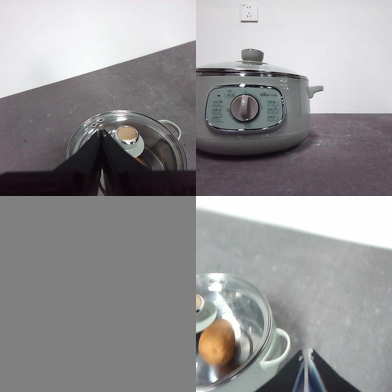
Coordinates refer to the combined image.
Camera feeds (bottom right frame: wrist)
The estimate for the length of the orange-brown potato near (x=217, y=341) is 3.5 inches.
